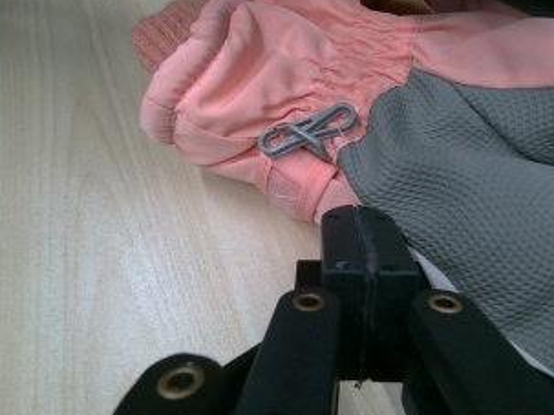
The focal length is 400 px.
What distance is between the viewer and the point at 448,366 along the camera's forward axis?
0.163 feet

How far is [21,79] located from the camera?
0.650ft

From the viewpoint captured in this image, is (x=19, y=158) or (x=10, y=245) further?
(x=19, y=158)

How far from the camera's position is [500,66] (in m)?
0.10

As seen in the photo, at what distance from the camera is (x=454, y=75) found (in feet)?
0.33

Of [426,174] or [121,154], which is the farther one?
[121,154]

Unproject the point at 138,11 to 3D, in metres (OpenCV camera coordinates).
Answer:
(-0.071, -0.101, 0.211)

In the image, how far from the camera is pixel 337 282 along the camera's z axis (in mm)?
70

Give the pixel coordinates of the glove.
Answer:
[511, 172]

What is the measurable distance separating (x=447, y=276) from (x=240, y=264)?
7.0cm

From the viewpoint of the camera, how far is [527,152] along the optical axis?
0.296ft

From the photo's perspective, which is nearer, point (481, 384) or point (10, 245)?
point (481, 384)

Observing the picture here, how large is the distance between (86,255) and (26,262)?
22 millimetres

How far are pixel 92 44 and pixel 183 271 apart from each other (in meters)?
0.14

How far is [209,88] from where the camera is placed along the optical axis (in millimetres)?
110

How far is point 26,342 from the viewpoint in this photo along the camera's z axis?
13.3 cm

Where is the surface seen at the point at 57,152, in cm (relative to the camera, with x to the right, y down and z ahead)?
(-8.9, -2.3, 17.1)
